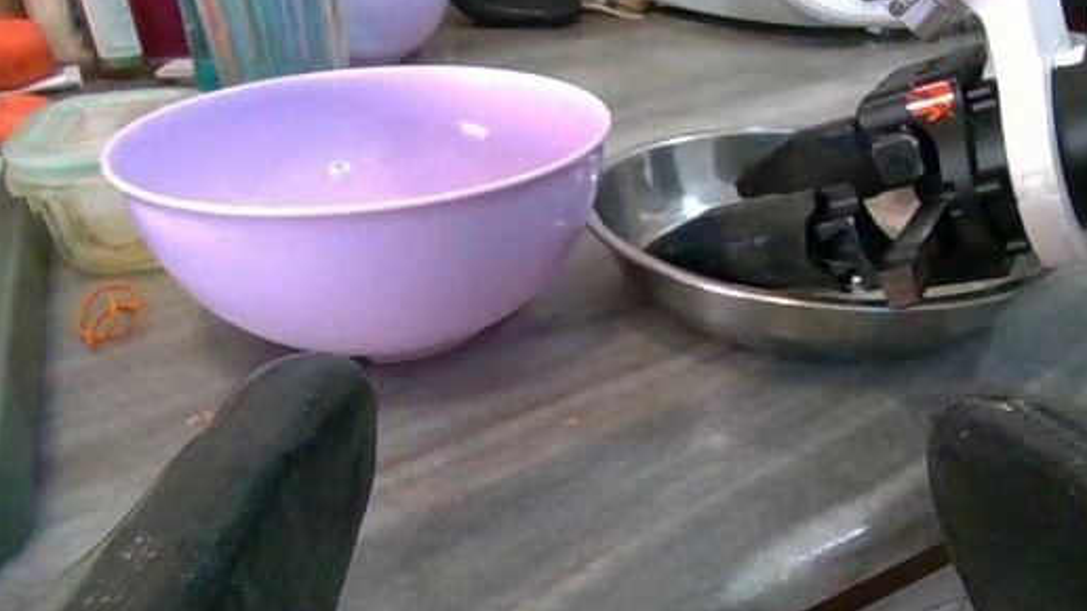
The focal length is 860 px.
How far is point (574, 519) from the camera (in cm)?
20.1
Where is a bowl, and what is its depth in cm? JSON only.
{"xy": [371, 213], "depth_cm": 19.3}
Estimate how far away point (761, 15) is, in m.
0.664
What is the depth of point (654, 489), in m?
0.209
